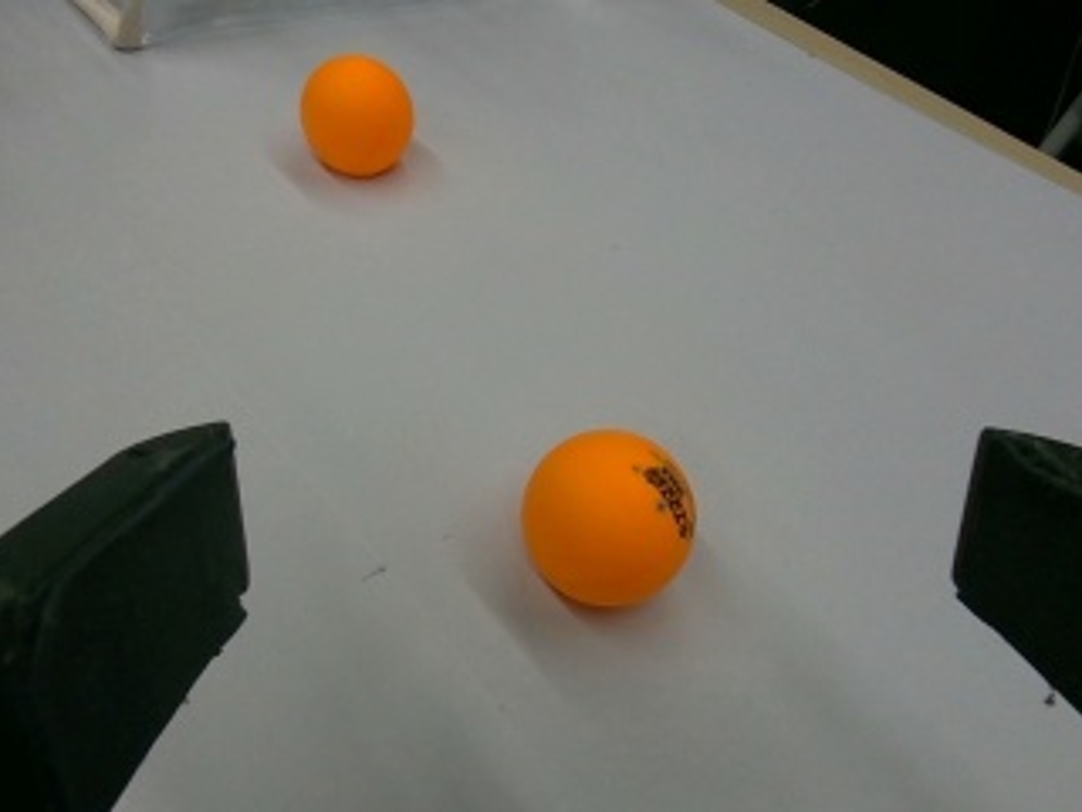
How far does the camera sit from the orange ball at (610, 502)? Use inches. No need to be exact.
Approximately 6in.
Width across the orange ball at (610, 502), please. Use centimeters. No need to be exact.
Approximately 4cm.
